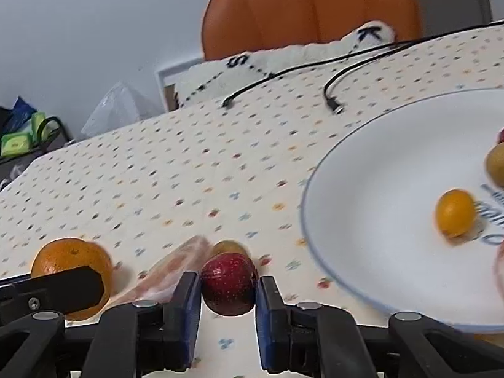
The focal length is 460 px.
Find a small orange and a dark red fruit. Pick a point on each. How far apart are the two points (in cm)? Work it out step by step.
Small orange: pixel (455, 213), depth ≈ 21.7 cm
Dark red fruit: pixel (226, 274), depth ≈ 13.4 cm
Difference in the image plane ≈ 11.7 cm
Depth difference = 21.7 - 13.4 = 8.3 cm
Straight-line distance = sqrt(difference in the image plane^2 + depth difference^2) = sqrt(11.7^2 + 8.3^2) = 14.3 cm
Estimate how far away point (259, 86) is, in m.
0.564
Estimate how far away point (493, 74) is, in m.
0.383
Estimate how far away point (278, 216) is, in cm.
31.2
